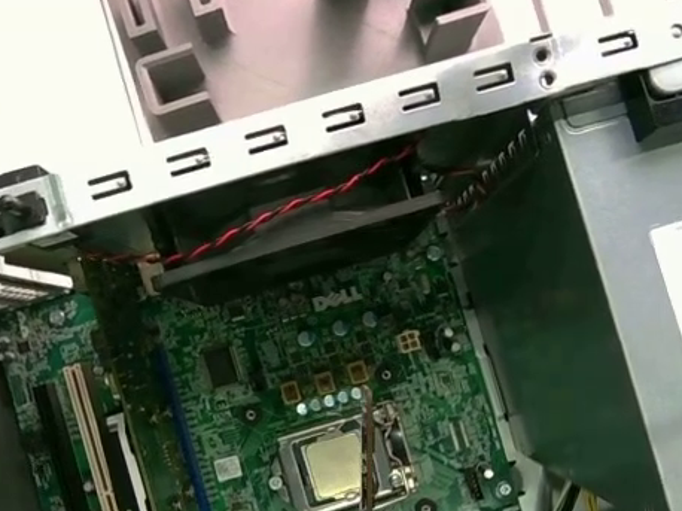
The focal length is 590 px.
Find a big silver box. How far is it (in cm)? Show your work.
Location: (565, 279)
Opposite edges: (628, 510), (637, 143)
Size in pixels = √((637 - 628)² + (510 - 143)²) = 367 px
Actual size ≈ 12.3 cm
Distance from the camera = focal length · actual size / size in pixels = 590 · 12.3 / 367 = 19.8 cm
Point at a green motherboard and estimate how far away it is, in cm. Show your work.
Location: (231, 400)
Opposite edges: (32, 465), (487, 395)
Size in pixels = √((487 - 32)² + (465 - 395)²) = 460 px
Actual size ≈ 24.4 cm
Distance from the camera = focal length · actual size / size in pixels = 590 · 24.4 / 460 = 31.3 cm
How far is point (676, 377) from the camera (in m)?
0.176
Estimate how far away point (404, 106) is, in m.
0.162
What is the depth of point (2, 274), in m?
0.244
